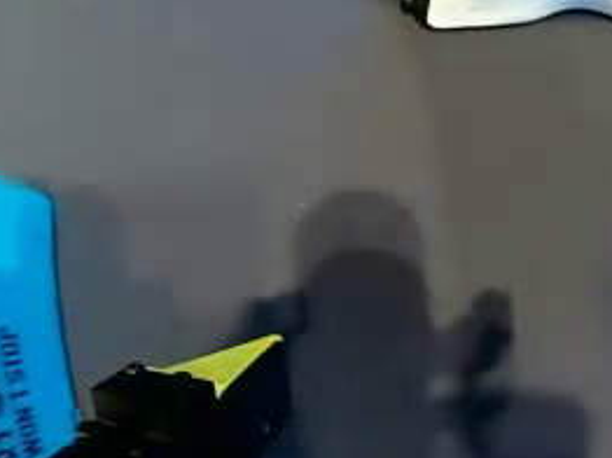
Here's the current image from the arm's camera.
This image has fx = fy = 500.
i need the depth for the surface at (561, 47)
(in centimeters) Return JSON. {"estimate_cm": 26.3}
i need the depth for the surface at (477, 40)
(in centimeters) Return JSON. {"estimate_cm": 27.0}
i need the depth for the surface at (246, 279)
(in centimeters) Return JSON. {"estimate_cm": 27.2}
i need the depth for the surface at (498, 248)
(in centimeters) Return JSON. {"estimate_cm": 25.6}
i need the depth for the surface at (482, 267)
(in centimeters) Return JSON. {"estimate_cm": 25.6}
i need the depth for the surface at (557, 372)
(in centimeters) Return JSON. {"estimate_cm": 24.4}
